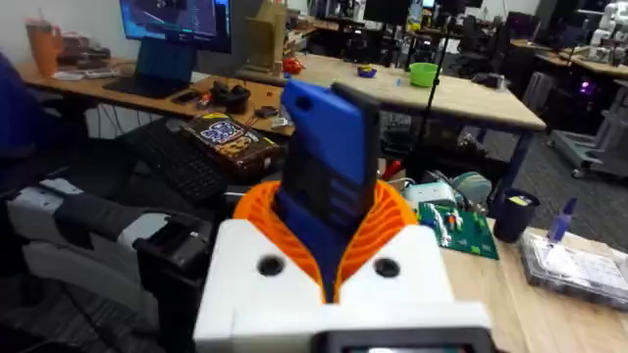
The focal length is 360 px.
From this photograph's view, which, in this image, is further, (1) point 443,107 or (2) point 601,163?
(2) point 601,163

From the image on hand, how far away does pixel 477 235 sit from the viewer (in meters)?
0.804

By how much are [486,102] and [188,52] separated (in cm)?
185.2

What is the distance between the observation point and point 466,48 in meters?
6.441

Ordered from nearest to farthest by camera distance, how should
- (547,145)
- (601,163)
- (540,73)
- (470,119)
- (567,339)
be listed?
1. (567,339)
2. (470,119)
3. (601,163)
4. (547,145)
5. (540,73)

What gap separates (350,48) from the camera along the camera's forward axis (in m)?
2.991

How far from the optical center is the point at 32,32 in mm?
1634

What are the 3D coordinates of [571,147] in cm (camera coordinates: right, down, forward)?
(253.9, -23.8, 359.1)

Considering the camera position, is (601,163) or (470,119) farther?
(601,163)

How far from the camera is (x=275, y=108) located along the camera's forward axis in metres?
1.627

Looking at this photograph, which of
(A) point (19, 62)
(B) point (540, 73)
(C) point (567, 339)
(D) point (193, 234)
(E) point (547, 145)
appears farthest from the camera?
(B) point (540, 73)

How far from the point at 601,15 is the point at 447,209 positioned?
6.250 meters

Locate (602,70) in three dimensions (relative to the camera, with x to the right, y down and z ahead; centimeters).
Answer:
(325.6, -115.9, 409.7)

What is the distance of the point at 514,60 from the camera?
218.47 inches

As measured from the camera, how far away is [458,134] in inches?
106.83

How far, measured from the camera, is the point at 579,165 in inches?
132.94

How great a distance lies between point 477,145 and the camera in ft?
8.717

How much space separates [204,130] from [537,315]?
87.7 centimetres

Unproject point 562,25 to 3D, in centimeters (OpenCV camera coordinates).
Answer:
(391.0, -232.8, 572.8)

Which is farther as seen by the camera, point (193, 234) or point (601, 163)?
point (601, 163)

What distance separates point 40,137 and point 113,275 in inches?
60.82

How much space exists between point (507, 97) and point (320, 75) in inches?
53.55

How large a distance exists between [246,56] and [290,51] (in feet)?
1.487
